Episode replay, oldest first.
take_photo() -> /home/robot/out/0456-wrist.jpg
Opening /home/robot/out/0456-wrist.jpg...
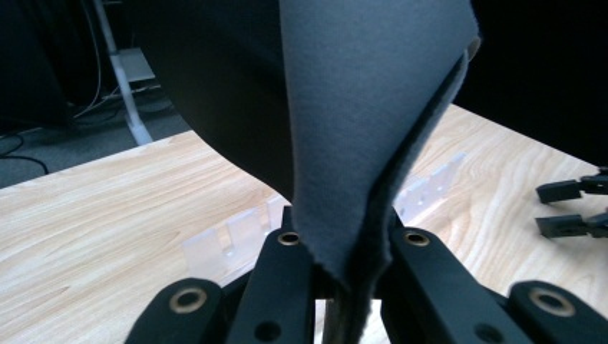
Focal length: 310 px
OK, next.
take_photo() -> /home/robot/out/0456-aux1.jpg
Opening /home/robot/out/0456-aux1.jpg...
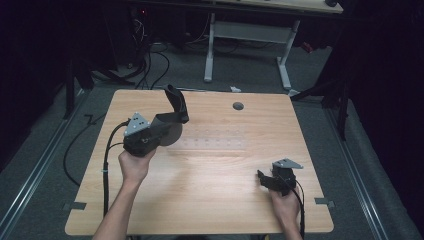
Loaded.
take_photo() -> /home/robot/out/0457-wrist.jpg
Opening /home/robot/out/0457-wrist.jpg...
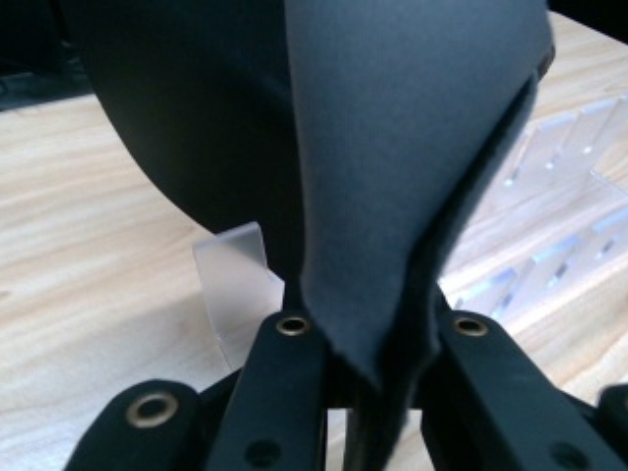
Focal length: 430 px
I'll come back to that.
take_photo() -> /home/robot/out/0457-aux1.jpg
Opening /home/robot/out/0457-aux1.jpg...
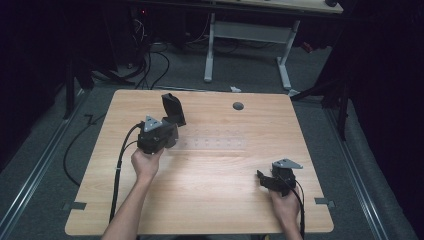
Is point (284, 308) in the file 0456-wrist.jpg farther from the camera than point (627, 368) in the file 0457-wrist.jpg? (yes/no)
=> no
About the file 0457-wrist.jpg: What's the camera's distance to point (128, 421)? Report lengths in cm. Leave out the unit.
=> 5.7
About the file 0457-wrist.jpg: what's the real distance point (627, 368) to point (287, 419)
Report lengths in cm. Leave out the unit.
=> 26.8
